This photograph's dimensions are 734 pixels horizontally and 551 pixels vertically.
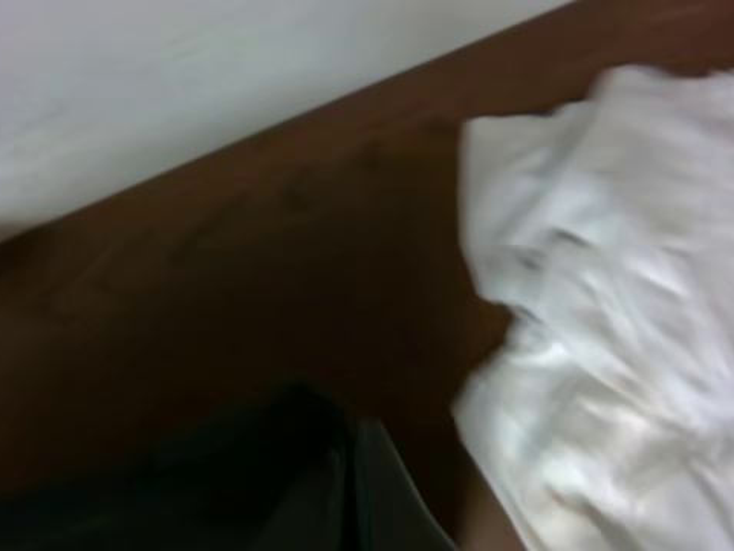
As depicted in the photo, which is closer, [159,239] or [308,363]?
[308,363]

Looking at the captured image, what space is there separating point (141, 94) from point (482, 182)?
0.330 metres

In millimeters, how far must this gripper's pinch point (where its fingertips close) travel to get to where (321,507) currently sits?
34

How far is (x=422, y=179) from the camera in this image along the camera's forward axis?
1.628 feet

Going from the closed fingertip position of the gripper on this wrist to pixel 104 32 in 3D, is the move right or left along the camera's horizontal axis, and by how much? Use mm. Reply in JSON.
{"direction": "left", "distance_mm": 206}

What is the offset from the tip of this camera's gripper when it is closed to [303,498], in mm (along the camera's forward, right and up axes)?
(-31, -5, 6)

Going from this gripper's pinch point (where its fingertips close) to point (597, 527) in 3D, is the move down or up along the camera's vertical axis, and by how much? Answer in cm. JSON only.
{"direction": "down", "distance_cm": 15.2}

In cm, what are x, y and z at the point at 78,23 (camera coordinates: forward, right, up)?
(37.2, -22.3, 19.4)

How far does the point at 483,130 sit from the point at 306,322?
252mm

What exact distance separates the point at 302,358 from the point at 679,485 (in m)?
0.316

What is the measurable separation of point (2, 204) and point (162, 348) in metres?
0.251

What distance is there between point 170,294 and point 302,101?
0.254m

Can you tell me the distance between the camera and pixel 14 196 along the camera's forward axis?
53.8 centimetres

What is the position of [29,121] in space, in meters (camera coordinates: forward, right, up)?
(0.445, -0.312, 0.142)

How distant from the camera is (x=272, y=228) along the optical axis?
0.524 metres

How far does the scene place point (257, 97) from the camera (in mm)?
505

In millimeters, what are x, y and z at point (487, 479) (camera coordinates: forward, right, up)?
(412, 99, -168)

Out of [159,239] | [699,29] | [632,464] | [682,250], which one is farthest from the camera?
[159,239]

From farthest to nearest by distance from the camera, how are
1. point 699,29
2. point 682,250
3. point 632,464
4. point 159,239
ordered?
point 159,239 > point 699,29 > point 682,250 > point 632,464

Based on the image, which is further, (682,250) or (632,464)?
(682,250)

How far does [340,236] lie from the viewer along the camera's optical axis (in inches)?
19.82

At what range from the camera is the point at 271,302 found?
50.5 cm

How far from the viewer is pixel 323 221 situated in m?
0.512

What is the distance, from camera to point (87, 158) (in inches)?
20.35

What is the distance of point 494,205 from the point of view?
458 millimetres

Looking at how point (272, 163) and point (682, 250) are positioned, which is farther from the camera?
point (272, 163)

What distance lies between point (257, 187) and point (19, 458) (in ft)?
1.309
